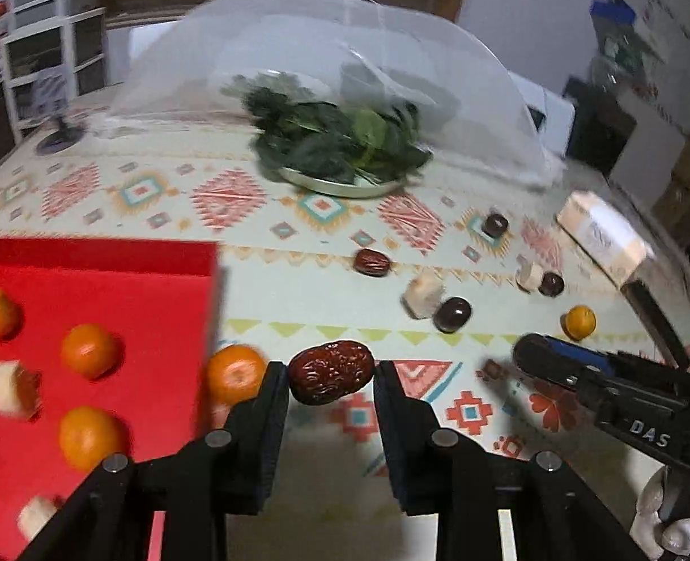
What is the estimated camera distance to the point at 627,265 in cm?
34.3

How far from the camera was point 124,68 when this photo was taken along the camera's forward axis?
1.070 m

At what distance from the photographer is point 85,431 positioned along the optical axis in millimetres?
121

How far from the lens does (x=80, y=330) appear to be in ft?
0.515

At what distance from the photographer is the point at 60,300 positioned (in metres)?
0.193

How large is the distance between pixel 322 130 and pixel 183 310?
0.223m

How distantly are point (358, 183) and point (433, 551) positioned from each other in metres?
0.320

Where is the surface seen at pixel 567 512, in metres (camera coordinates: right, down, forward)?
(0.048, 0.049, 0.050)

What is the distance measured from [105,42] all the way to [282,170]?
4.724 ft

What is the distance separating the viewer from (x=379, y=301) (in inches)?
10.39

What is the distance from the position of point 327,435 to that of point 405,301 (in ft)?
0.374

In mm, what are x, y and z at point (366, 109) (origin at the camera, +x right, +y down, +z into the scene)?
(25, -187, 349)

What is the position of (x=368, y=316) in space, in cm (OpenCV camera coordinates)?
(1.7, 2.6, 25.2)

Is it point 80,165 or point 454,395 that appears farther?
point 80,165

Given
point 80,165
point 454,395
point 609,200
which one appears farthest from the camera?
point 609,200

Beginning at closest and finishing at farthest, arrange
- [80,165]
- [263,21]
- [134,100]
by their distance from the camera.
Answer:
1. [80,165]
2. [134,100]
3. [263,21]

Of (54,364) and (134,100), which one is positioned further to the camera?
(134,100)

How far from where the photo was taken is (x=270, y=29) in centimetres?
40.7

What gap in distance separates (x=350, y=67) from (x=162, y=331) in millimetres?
480

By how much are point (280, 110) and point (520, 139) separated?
0.356m

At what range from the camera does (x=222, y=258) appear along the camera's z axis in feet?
0.851

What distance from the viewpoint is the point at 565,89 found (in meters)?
1.282
